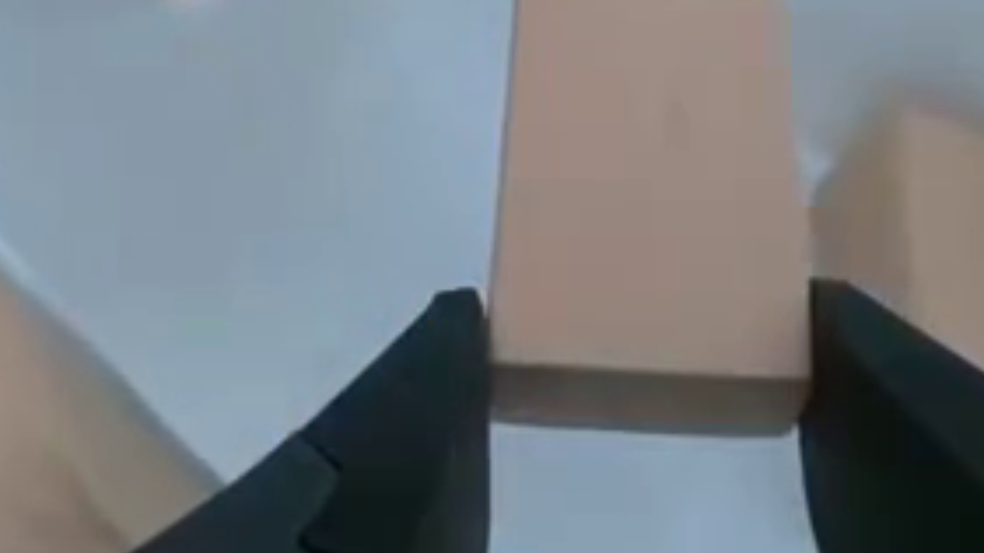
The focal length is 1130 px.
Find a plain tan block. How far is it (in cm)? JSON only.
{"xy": [646, 292], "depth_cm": 10.0}
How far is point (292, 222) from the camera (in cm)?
16.4
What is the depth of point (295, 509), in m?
0.064
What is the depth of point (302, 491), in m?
0.066
